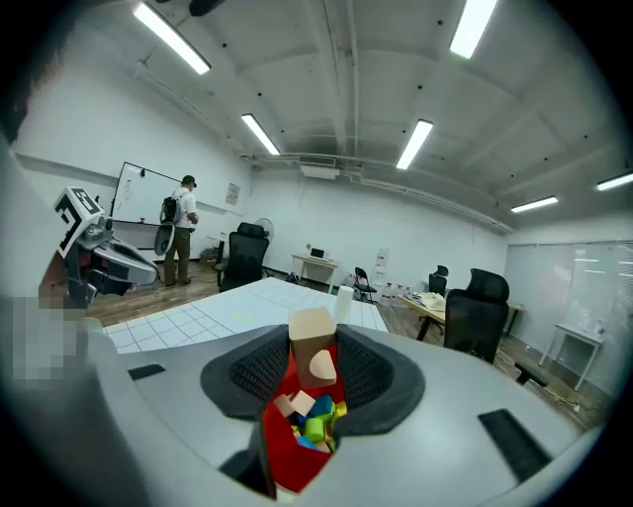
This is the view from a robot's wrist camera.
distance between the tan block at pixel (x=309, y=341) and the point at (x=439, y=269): 3.25 m
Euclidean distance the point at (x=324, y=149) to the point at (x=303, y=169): 0.78 m
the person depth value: 1.73 m
